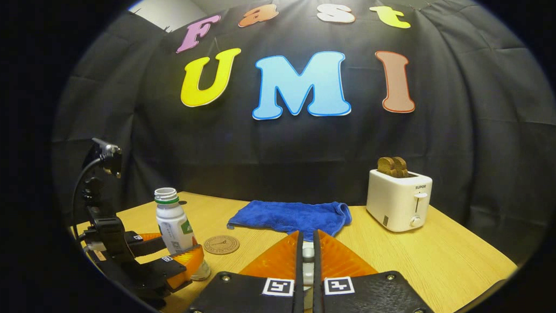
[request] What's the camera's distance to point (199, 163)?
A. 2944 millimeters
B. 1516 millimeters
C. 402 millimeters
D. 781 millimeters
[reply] D
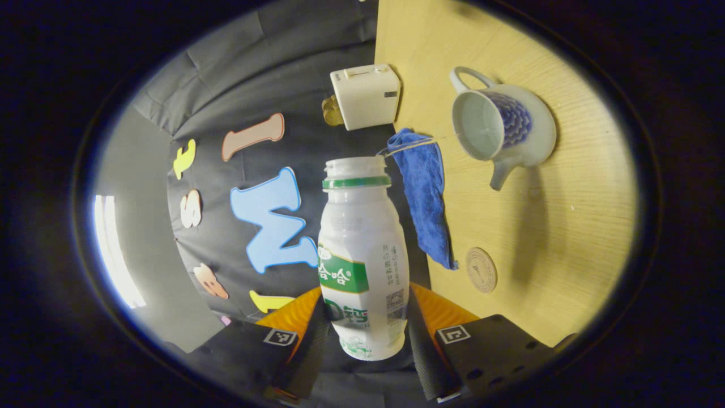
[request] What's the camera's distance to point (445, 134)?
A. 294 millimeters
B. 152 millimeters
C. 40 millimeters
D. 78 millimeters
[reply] A
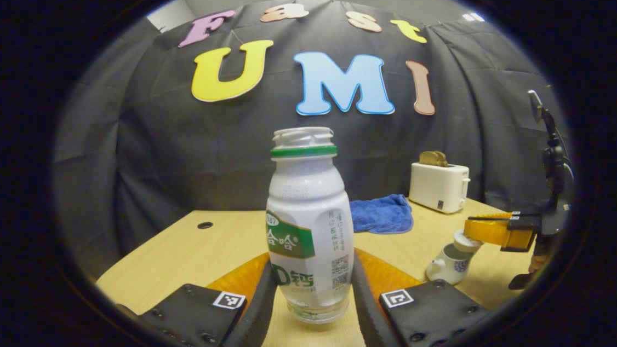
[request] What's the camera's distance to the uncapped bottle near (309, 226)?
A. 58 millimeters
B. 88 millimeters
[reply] B
